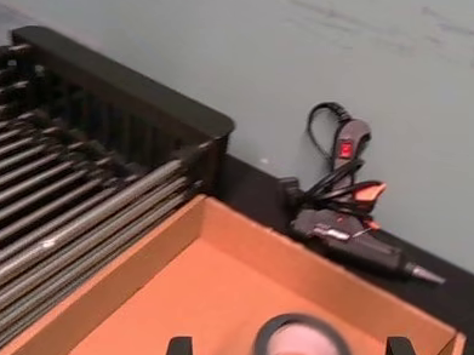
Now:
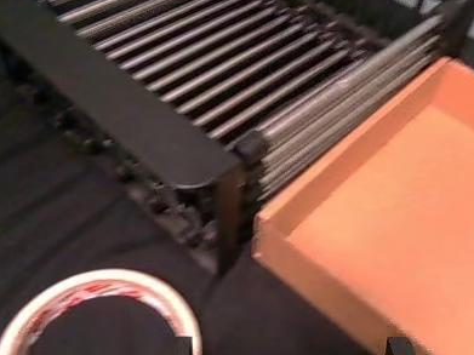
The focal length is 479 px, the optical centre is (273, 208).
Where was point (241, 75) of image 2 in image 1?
out of view
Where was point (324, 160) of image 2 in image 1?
[39, 323]
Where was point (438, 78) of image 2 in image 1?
[198, 214]
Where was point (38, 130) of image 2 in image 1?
out of view
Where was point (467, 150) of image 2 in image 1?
[229, 285]
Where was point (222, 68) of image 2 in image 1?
out of view
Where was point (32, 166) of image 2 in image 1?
out of view
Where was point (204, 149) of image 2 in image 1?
out of view
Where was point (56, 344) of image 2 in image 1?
out of view
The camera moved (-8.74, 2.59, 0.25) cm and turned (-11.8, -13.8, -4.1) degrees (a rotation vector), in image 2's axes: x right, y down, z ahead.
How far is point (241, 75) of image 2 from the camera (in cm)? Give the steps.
Match in image 1: out of view, so can't triangulate
Depth by eye ≈ 34.9 cm
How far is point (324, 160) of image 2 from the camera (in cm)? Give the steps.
Match in image 1: (39, 323)
Lens distortion: small
Corrected for the turn = (39, 323) rotated by (11.8, 13.8, 4.1) degrees = (170, 206)
Disparity in x = 170 - 324 = -154 px
Pixels from centre = 170 - 273 = -103 px
Depth = (focal length × move right - pixels from centre × move ahead) / disparity = (479 × (-8.74) - (-103) × 0.25) / (-154) = (-4186.46 - (-25.75)) / (-154) = -4160.71 / (-154) = 27.0 cm
